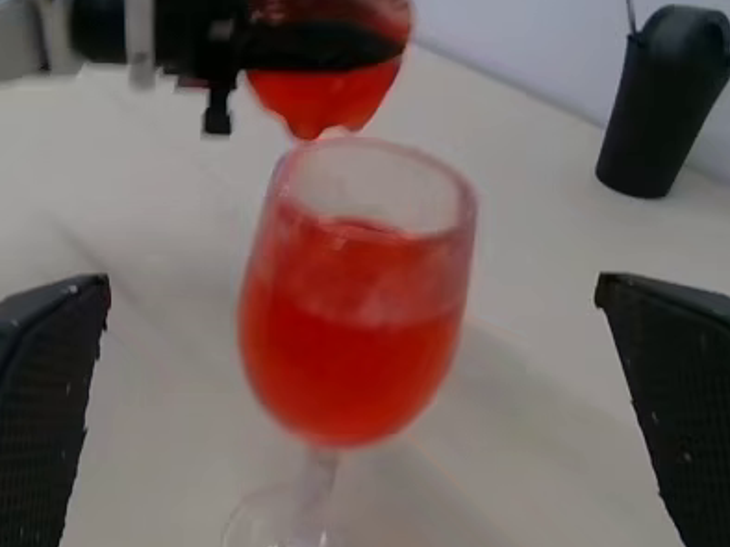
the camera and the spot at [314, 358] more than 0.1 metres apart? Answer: Yes
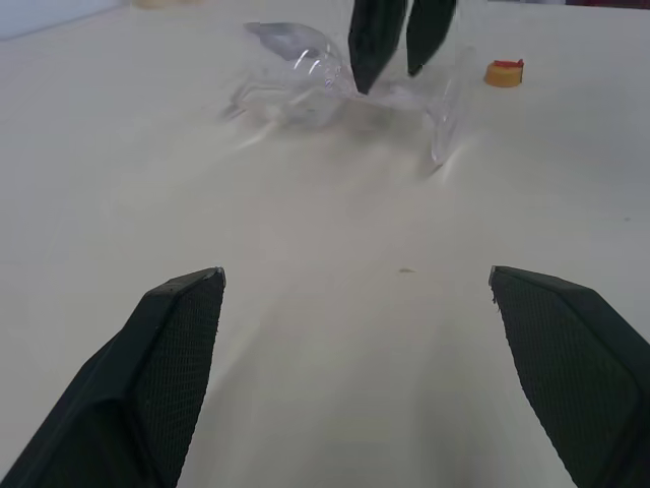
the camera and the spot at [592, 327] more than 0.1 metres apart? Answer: No
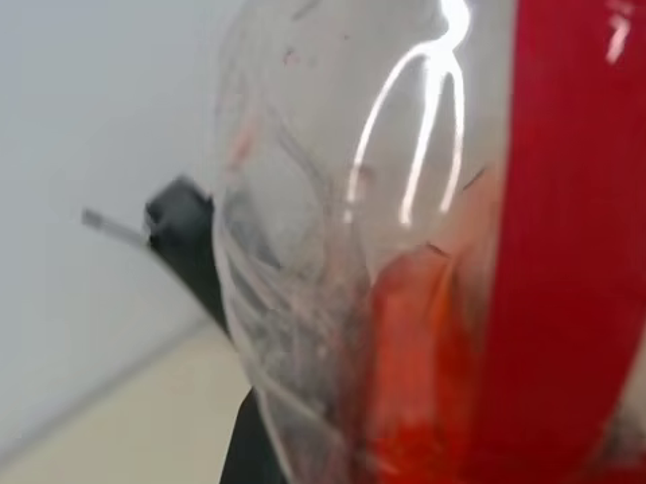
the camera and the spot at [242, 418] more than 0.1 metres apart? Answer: No
